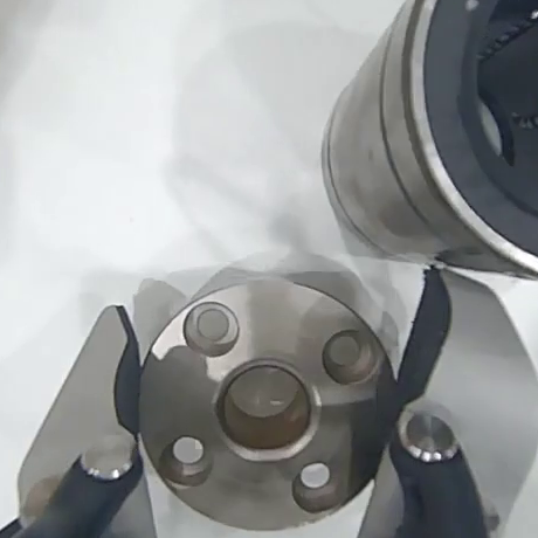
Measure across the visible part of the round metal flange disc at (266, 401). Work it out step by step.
Real size ≈ 5.1 cm
Edges: (266, 278), (266, 529)
Size in the image = 529 - 278 = 251 px
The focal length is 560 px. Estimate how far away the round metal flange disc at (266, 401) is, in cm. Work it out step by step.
Depth = focal length × real size / size in the image = 560 × 5.1 / 251 = 11.4 cm
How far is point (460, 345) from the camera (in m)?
0.095
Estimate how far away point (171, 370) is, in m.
0.115
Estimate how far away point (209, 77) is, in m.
0.132
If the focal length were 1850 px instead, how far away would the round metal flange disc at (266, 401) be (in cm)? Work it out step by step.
Depth = focal length × real size / size in the image = 1850 × 5.1 / 251 = 37.6 cm
